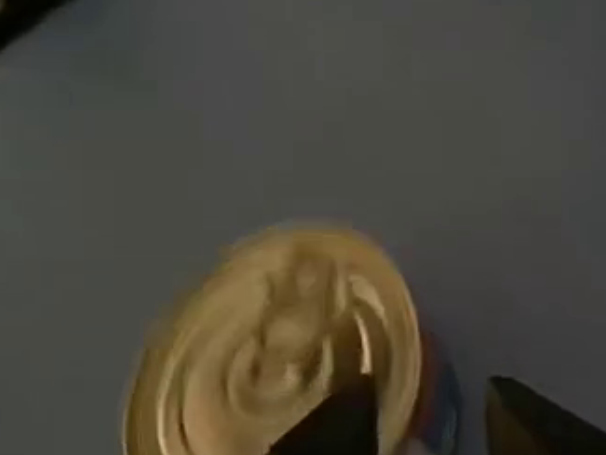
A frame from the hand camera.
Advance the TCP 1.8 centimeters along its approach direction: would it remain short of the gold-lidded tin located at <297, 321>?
Yes

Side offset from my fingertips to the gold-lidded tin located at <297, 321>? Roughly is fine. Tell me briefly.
Something like 3 centimeters to the left.

